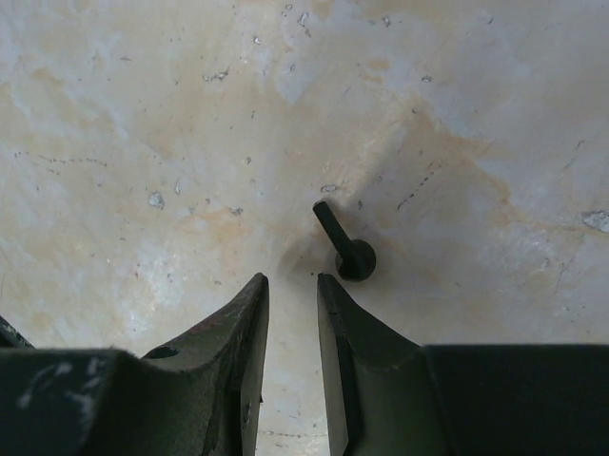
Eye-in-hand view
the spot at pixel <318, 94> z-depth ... 5.2 in
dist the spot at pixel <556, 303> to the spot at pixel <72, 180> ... 8.7 in
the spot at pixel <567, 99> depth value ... 4.1 in
